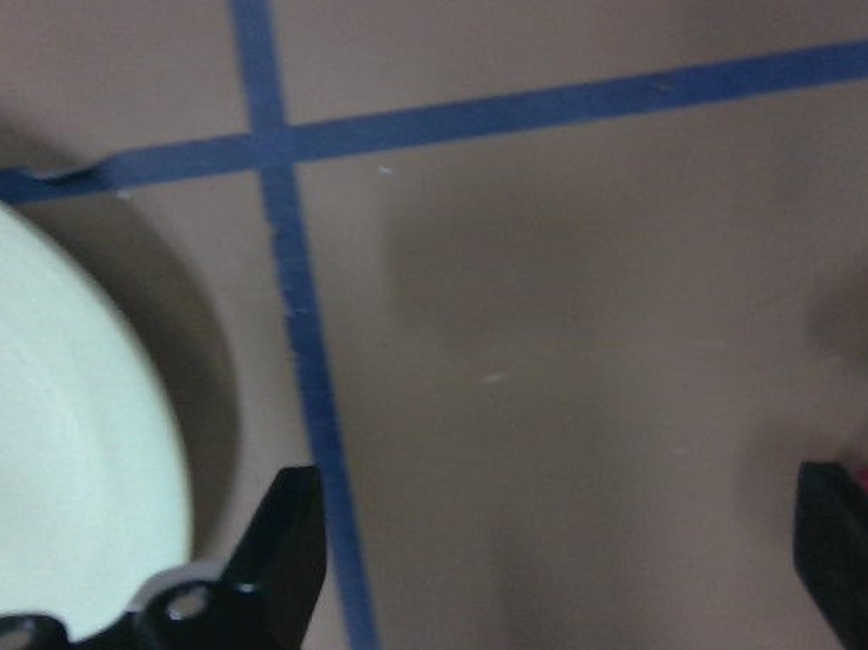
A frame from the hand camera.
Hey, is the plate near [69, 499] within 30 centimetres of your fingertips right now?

Yes

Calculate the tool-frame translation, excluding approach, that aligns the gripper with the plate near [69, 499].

13.4 centimetres to the left, 3.2 centimetres down

